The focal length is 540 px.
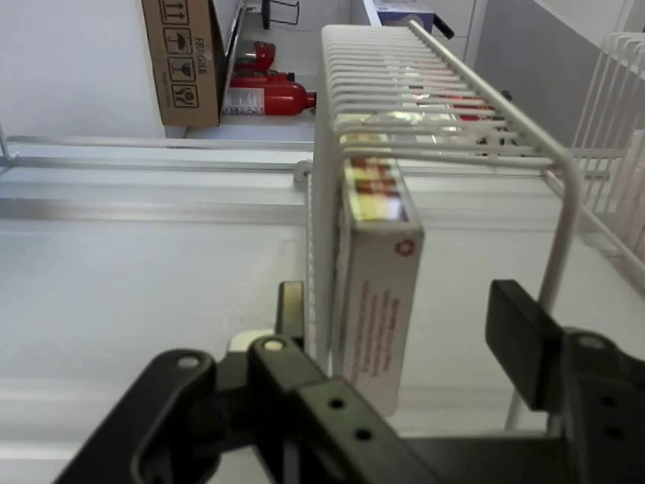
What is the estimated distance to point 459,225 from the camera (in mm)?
382

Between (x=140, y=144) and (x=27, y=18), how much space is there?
0.633 m

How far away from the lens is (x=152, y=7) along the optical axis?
0.878m

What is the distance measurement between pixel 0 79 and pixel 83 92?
0.143 m

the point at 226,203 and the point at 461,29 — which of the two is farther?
the point at 461,29

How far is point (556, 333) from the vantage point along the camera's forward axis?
132 millimetres

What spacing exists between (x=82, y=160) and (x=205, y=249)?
0.529 ft

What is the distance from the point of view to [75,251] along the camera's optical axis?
1.078 feet

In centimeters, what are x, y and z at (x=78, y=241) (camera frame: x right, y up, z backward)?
(-15.5, 0.0, -33.8)

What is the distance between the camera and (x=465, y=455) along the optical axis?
91mm

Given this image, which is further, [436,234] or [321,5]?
[321,5]

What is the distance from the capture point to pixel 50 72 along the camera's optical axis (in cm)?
93.8

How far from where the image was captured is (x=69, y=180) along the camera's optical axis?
1.322 feet

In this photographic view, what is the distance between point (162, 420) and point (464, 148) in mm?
112

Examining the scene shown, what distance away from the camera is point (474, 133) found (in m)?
0.173

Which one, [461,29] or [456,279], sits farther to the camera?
[461,29]

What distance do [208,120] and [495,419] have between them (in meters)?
0.890

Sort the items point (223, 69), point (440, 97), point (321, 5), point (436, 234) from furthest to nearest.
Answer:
1. point (321, 5)
2. point (223, 69)
3. point (436, 234)
4. point (440, 97)

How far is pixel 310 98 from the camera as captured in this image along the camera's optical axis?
1.322 metres

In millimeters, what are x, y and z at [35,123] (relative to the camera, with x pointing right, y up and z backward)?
(-541, 223, -999)

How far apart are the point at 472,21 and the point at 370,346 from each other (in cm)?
156.3

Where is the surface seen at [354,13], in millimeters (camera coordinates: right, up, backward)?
(76, 545, -1301)

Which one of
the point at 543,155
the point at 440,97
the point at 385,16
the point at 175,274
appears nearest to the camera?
the point at 543,155
